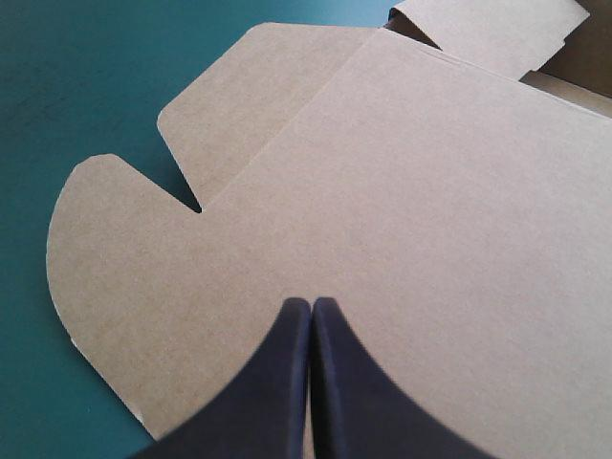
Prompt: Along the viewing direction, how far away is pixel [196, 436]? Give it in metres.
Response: I'd estimate 0.063 metres.

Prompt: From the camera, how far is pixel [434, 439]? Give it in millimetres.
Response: Roughly 64 millimetres.

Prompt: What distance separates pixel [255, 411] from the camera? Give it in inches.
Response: 2.8 inches or so.

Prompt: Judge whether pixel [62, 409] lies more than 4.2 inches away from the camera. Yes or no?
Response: yes

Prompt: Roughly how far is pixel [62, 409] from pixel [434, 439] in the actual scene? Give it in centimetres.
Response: ~24.0 centimetres

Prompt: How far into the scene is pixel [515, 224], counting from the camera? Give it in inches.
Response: 10.5 inches or so.

